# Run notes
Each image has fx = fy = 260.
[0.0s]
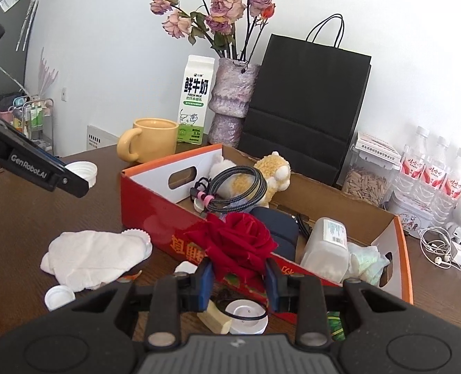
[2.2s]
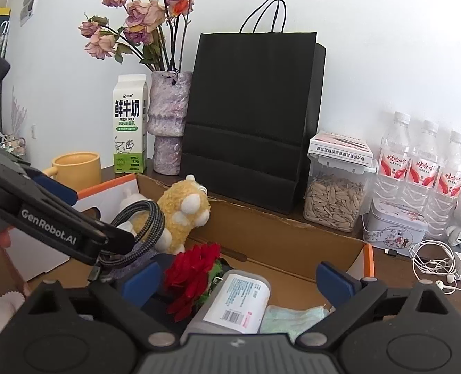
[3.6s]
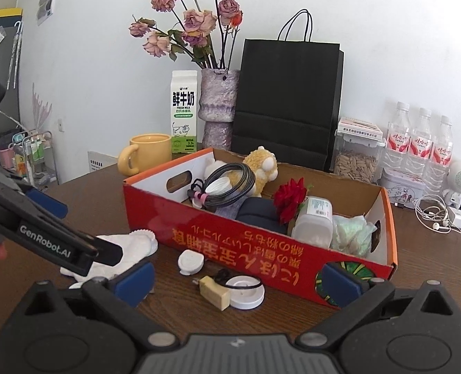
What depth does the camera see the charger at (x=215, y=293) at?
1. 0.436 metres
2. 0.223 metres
2.
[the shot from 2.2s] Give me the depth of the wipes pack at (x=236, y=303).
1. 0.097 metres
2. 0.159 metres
2.
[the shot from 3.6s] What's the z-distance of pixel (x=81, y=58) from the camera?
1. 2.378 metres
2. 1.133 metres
2.
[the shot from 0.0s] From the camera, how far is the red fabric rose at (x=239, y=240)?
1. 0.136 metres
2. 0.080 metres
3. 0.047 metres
1.
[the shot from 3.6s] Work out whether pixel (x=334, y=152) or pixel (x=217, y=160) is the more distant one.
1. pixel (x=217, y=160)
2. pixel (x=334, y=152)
2.
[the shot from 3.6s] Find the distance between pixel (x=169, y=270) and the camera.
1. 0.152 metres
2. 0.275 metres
2.
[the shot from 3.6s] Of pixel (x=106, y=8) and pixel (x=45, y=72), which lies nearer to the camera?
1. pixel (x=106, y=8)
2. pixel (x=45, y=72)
1.
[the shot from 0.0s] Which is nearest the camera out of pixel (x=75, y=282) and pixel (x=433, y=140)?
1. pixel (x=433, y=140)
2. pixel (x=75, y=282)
2.
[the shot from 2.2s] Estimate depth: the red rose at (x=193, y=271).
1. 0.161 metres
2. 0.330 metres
1.
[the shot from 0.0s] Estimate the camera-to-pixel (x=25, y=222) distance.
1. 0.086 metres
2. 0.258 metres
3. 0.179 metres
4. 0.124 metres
2.
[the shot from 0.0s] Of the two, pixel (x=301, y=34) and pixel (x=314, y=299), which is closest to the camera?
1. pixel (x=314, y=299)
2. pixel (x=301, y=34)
1.
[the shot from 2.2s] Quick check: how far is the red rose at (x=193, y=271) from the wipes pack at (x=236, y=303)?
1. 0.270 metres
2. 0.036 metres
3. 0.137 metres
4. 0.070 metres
2.
